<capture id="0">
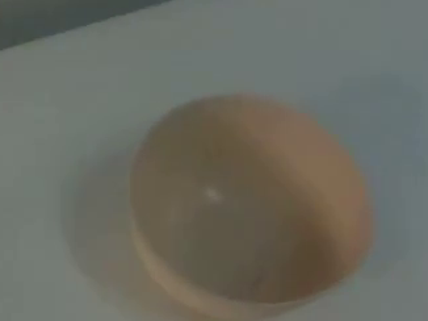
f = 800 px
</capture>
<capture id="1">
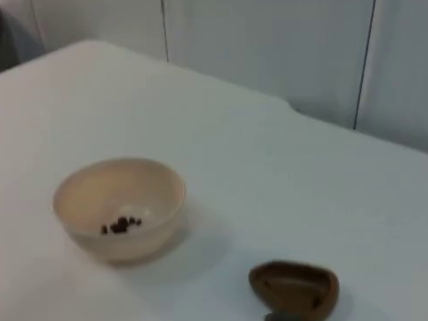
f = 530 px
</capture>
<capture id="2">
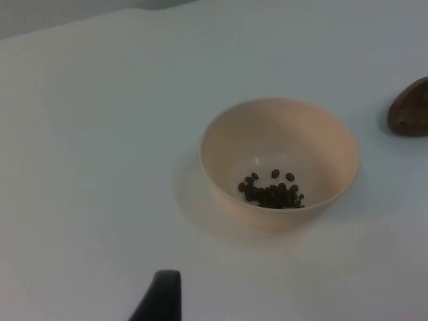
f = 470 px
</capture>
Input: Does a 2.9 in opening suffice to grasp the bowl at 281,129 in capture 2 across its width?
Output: No
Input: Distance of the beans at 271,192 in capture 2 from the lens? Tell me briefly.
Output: I'd say 19.3 in.
